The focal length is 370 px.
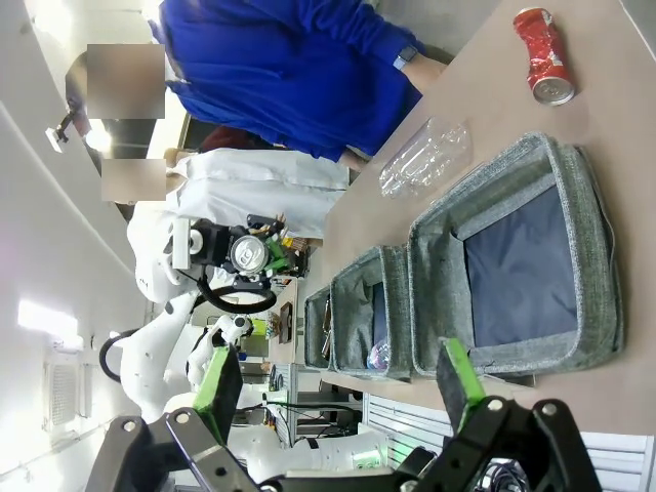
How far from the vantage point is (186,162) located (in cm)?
135.5

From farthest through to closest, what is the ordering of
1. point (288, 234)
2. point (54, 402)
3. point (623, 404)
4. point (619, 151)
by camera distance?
1. point (54, 402)
2. point (288, 234)
3. point (619, 151)
4. point (623, 404)

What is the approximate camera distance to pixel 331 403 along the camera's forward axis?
8.206 feet

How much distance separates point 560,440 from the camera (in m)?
0.075

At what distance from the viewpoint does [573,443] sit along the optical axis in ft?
0.240

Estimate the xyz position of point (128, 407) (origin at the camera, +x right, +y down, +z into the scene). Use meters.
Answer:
(-2.474, 1.905, 3.848)

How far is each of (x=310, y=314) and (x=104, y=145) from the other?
472.7cm

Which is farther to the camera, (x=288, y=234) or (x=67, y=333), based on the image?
(x=67, y=333)

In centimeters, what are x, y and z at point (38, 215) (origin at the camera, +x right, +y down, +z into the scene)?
(-201.7, -26.2, 200.6)

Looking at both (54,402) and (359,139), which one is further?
(54,402)

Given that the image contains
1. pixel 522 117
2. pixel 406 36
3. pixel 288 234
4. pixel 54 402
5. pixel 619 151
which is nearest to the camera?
pixel 619 151

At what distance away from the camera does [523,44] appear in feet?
1.329

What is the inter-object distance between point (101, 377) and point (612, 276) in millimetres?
4056

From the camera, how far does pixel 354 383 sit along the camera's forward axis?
0.927m

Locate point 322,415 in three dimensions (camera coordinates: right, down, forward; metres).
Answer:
(-0.046, 1.180, 2.525)

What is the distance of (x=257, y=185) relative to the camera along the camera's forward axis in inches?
52.23

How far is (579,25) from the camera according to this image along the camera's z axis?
0.303 m

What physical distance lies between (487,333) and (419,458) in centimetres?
39.0

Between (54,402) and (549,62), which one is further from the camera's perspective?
(54,402)

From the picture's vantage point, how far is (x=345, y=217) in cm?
112.4

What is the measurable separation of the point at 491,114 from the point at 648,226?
0.304 meters

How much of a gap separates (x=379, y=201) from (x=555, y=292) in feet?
1.894

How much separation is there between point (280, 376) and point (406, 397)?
79.93 inches
